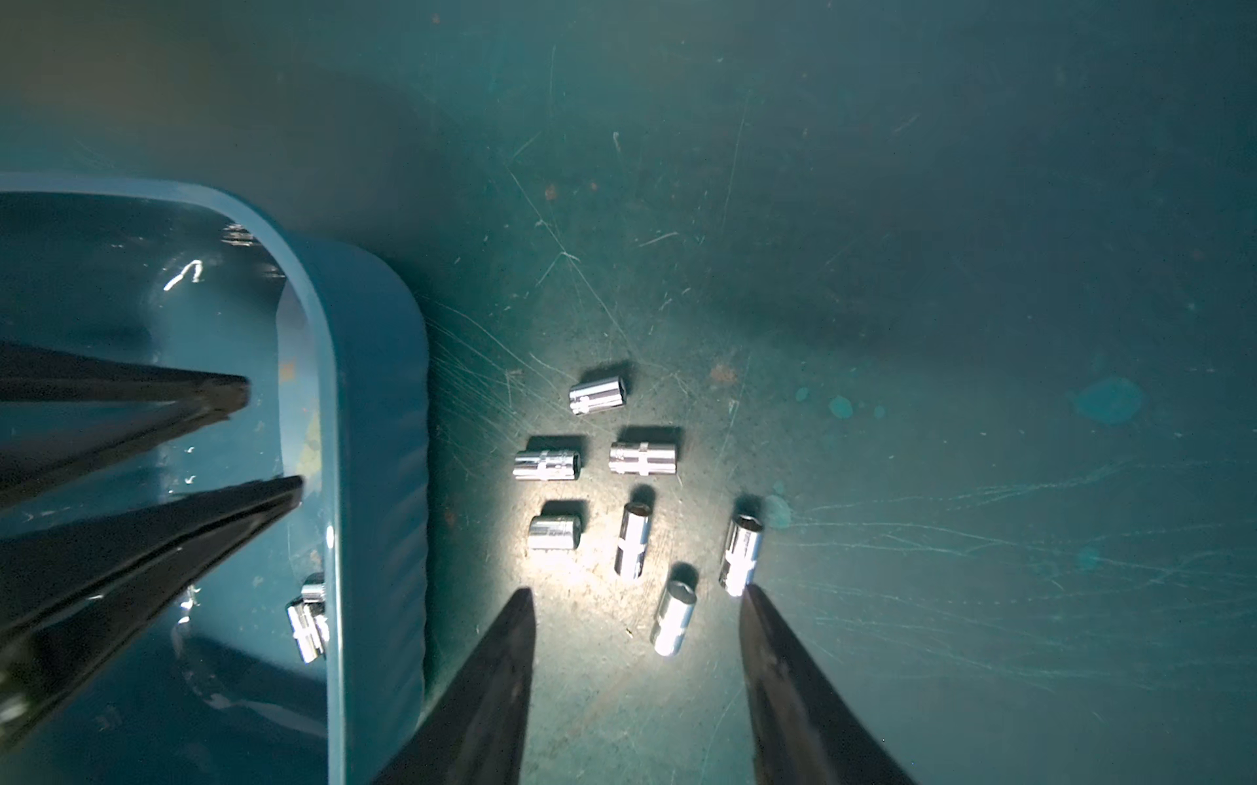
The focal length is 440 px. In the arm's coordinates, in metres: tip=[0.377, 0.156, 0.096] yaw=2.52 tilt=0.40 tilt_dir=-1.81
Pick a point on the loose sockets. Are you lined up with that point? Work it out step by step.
Loose sockets: at (643, 459)
Going straight down, the gripper lands at: (662, 490)
Gap right in the image ≈ -0.007 m
Gap up in the image ≈ 0.015 m
Image right, in the arm's axes = (cos(yaw), sin(yaw)) = (cos(2.52), sin(2.52)) = (-0.813, 0.582)
Image up, in the arm's axes = (-sin(yaw), cos(yaw)) = (-0.582, -0.813)
Move = gap right × image right + gap up × image up = -0.007 × (-0.813, 0.582) + 0.015 × (-0.582, -0.813) = (-0.003, -0.016) m
Target = tip + move = (0.377, 0.156) + (-0.003, -0.016) = (0.374, 0.140) m
Length of the move = √((-0.003)² + (-0.016)²) = 0.016 m
Lined up (within 0.02 m)? 0.016 < 0.02, so yes
